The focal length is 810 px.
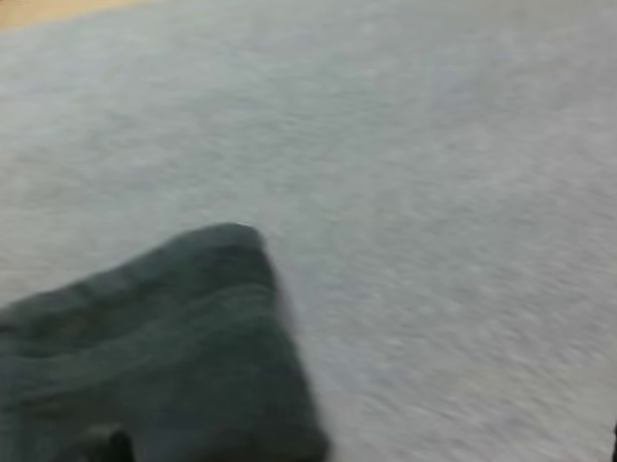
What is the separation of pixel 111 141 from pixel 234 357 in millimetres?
216

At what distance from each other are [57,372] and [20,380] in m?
0.02

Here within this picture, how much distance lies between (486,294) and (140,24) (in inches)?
13.75

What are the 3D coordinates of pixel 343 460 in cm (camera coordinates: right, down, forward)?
(1.5, 9.7, 33.7)

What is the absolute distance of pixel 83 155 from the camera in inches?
19.98

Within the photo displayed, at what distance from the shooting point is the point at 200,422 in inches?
13.08

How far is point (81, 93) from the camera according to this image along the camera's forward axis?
1.821ft

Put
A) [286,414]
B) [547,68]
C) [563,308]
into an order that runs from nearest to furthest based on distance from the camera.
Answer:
[286,414] < [563,308] < [547,68]

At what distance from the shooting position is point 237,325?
365 mm

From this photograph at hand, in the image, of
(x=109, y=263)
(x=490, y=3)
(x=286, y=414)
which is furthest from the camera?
(x=490, y=3)

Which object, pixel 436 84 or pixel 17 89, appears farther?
pixel 17 89

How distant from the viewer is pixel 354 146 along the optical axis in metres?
0.48

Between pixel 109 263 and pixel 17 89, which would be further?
pixel 17 89

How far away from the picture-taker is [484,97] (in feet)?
1.62

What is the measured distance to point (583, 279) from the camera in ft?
1.27

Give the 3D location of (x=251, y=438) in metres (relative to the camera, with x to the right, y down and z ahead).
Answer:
(-0.023, 0.084, 0.324)

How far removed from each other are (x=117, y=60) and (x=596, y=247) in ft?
1.15

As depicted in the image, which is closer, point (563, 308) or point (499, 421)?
point (499, 421)

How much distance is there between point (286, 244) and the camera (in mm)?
431

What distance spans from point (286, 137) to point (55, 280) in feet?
0.52

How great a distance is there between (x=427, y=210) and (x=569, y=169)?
8.2 cm

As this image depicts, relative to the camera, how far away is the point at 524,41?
0.53 m

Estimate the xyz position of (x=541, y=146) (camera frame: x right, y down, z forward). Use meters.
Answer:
(0.131, -0.047, 0.455)
